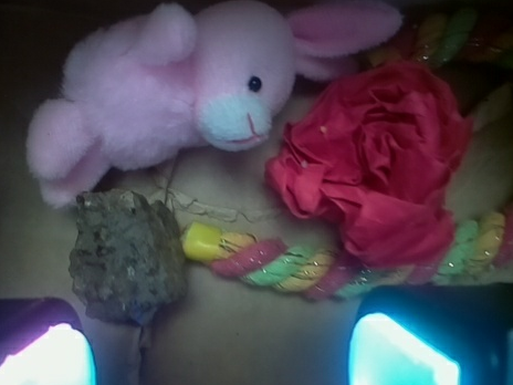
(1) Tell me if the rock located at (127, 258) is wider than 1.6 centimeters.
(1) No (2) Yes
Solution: (2)
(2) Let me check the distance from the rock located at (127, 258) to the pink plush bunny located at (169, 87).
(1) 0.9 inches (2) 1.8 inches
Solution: (2)
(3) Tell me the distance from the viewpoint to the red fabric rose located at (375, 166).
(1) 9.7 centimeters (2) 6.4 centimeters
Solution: (1)
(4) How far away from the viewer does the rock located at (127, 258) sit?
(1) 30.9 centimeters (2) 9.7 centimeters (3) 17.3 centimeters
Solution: (2)
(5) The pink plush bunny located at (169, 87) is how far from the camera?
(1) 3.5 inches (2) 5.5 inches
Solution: (1)
